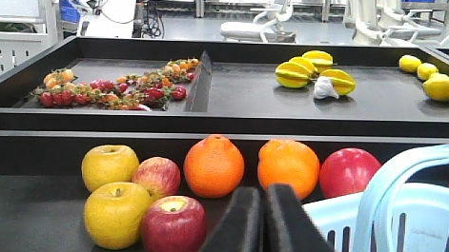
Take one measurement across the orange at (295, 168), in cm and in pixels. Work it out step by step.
True size ≈ 8.9 cm
Edges: (259, 158), (317, 175)
Apparent size = √((317 − 259)² + (175 − 158)²) = 60 px
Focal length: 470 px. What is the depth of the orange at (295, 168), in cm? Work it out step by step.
Distance = focal length × true size ÷ apparent size = 470 × 8.9 ÷ 60 = 69.7 cm
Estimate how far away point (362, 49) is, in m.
1.528
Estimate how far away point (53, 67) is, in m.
1.276
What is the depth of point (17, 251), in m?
0.564
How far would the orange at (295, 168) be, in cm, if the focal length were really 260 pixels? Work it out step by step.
Distance = focal length × true size ÷ apparent size = 260 × 8.9 ÷ 60 = 38.6 cm
